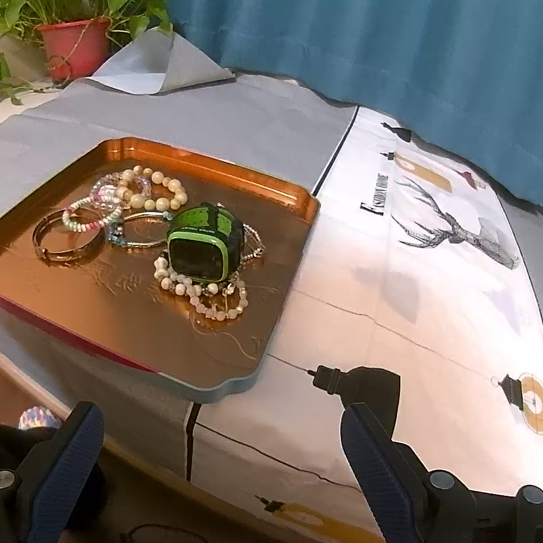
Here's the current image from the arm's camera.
> teleop here, will the green smartwatch fit between the pads at 9.9cm open? Reply YES or NO.
YES
> Of the grey cloth at column 272, row 126 and the green smartwatch, which sits deeper in the scene?
the grey cloth
